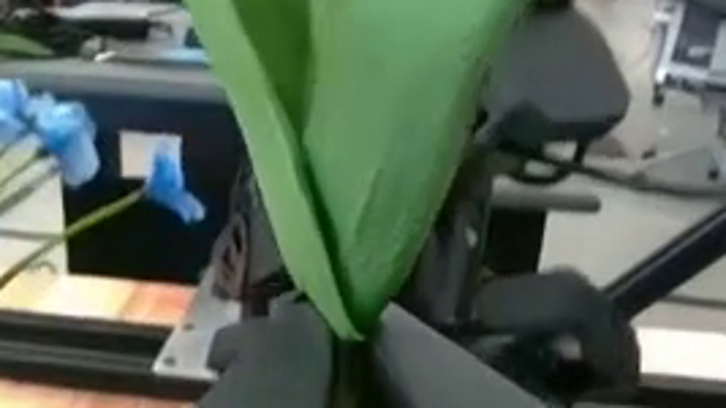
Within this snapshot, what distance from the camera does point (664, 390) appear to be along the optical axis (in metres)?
0.630

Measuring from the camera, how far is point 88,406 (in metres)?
0.589

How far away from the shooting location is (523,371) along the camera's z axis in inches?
12.75

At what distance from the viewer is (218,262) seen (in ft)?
1.987

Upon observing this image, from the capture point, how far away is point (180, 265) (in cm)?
87.5

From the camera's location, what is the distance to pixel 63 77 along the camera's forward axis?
0.913 meters

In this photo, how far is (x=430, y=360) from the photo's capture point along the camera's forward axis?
8.9cm

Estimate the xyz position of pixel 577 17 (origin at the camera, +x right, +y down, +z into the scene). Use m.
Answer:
(0.086, -0.076, 0.367)

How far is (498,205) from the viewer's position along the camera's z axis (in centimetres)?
89.0

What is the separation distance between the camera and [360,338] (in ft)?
0.331

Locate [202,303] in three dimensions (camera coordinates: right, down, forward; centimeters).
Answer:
(-12.8, 7.8, 68.9)
